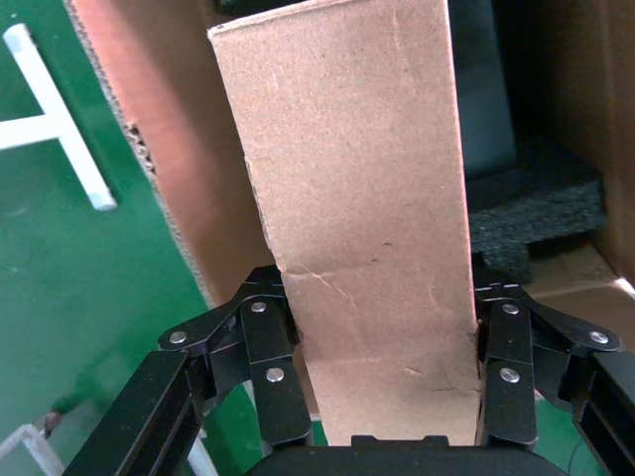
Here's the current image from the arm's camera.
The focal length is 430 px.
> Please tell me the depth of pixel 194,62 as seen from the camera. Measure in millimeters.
327 mm
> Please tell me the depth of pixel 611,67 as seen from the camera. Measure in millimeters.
285 mm
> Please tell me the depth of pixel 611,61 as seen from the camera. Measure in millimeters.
283 mm
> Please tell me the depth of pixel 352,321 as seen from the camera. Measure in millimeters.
127 mm
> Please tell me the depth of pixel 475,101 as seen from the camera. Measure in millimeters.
399 mm
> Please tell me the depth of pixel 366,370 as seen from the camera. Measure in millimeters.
132 mm
